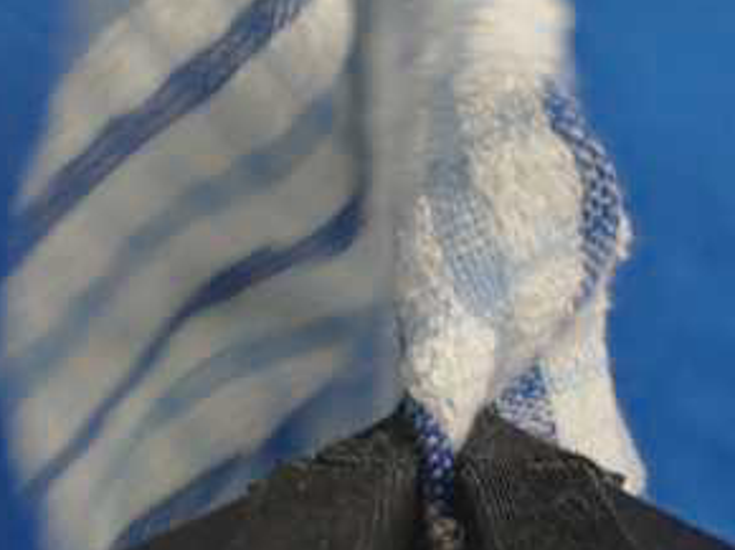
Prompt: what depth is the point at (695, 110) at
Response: Roughly 33.0 centimetres

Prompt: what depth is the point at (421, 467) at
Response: Roughly 12.7 centimetres

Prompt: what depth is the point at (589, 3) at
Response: Roughly 33.9 centimetres

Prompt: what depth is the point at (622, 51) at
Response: Roughly 33.5 centimetres

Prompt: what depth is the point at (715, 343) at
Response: Roughly 31.1 centimetres

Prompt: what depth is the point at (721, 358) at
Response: Roughly 30.9 centimetres

